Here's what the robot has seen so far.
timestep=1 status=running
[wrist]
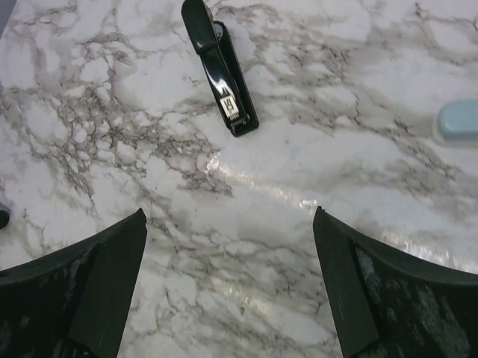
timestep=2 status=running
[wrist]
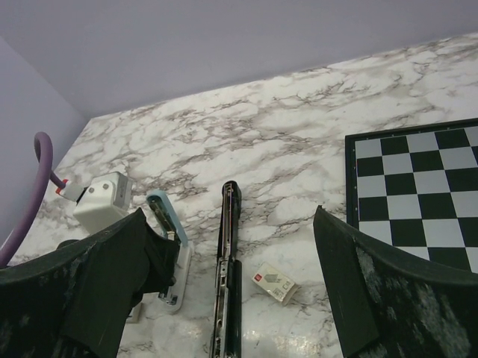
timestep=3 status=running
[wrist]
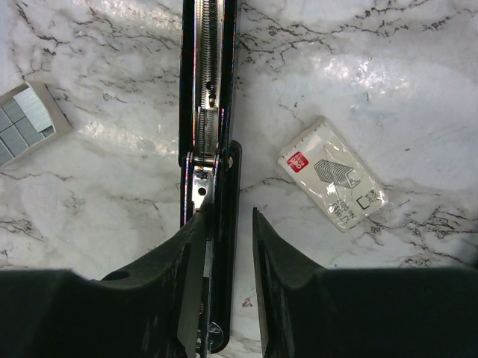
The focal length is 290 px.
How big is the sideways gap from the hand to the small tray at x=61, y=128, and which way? 9.2 cm left
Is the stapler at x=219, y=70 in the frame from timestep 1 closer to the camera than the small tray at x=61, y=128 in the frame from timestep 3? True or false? False
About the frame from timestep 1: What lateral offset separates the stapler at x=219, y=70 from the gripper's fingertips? 1.5 cm left
